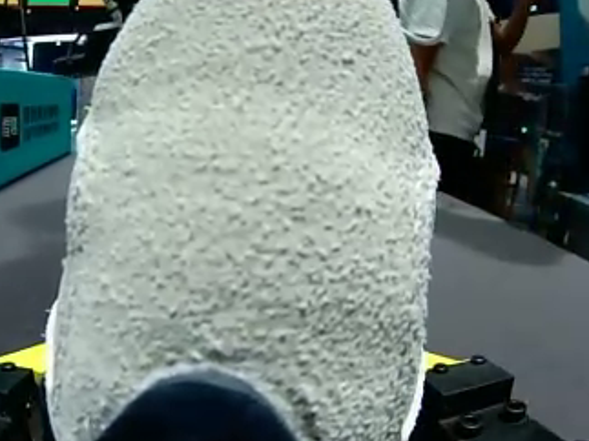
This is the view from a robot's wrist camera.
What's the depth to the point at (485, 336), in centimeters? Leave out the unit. 18.6
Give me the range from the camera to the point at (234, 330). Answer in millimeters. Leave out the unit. 48
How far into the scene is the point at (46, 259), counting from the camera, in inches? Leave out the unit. 8.3
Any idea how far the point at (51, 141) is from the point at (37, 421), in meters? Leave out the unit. 0.566
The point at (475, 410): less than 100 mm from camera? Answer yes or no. Yes.
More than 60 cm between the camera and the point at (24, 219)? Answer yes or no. No.
